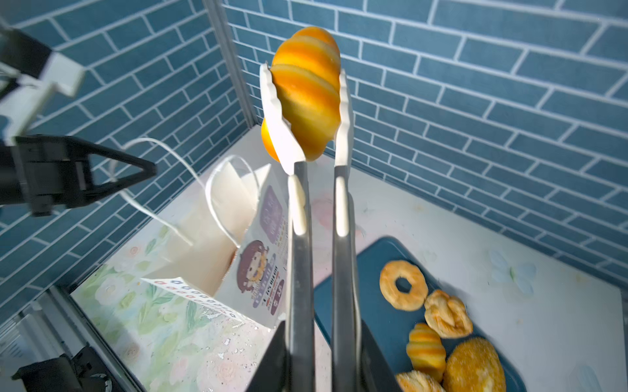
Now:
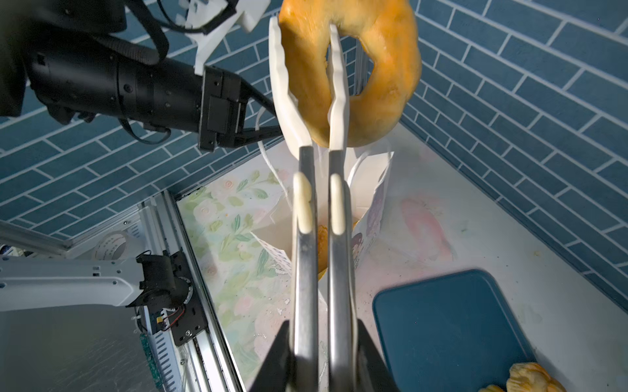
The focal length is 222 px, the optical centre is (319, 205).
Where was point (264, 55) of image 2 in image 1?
[136, 113]
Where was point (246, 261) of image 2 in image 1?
[172, 322]
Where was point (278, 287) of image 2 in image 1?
[214, 332]
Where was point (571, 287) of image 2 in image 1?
[447, 223]
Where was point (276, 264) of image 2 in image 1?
[207, 310]
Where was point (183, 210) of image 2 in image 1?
[81, 299]
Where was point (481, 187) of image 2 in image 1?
[369, 172]
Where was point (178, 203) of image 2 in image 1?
[72, 294]
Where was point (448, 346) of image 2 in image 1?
[379, 310]
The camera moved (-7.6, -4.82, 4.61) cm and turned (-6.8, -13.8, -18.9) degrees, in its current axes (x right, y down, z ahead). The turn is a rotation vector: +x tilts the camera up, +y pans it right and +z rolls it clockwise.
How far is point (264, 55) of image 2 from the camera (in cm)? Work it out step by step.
In image 1: (136, 113)
Lens distortion: small, but non-square pixels can throw off triangulation
Estimated depth: about 56.7 cm
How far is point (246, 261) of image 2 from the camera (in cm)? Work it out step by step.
In image 1: (172, 322)
Lens distortion: small, but non-square pixels can throw off triangulation
Estimated depth: about 55.7 cm
